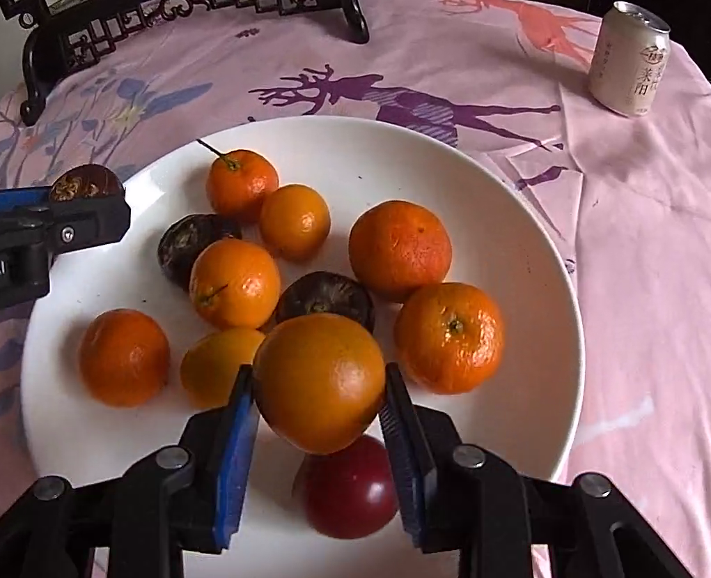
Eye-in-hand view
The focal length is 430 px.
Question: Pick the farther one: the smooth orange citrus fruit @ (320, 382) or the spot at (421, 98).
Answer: The spot at (421, 98)

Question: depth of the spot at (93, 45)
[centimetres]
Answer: 36.2 centimetres

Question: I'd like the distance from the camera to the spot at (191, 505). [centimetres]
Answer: 6.6 centimetres

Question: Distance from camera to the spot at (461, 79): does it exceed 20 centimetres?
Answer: Yes

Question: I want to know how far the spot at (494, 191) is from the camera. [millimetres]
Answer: 203 millimetres

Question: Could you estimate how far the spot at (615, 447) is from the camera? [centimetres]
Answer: 15.9 centimetres

